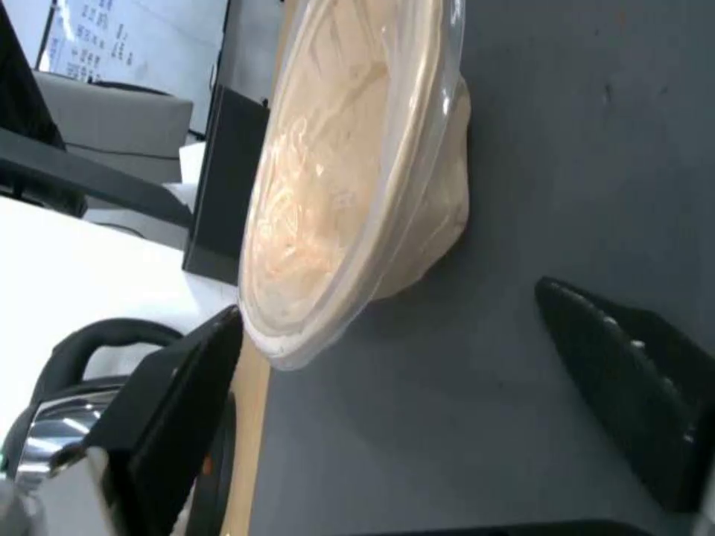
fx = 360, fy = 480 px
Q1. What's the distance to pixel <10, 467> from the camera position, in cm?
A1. The camera is 35.0 cm from pixel <10, 467>.

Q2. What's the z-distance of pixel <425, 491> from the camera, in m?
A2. Around 0.142 m.

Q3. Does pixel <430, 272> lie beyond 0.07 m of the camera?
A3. Yes

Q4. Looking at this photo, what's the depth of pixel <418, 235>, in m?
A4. Approximately 0.131 m.

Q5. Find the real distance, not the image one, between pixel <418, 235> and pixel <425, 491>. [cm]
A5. The distance is about 7.6 cm.

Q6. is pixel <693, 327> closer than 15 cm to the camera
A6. Yes

